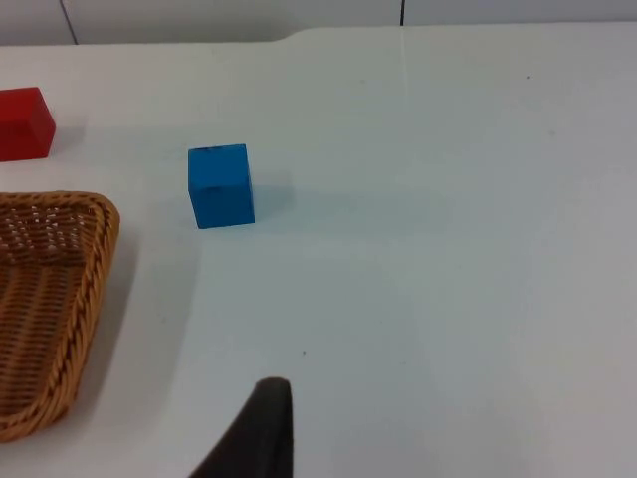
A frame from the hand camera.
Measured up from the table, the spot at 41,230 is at 4.3 cm.
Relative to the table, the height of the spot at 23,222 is 5.0 cm.
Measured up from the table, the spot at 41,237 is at 3.7 cm.
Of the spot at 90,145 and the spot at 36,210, the spot at 36,210 is higher.
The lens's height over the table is 38.5 cm.
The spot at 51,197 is 6.6 cm above the table.
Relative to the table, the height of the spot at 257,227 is 0.0 cm.
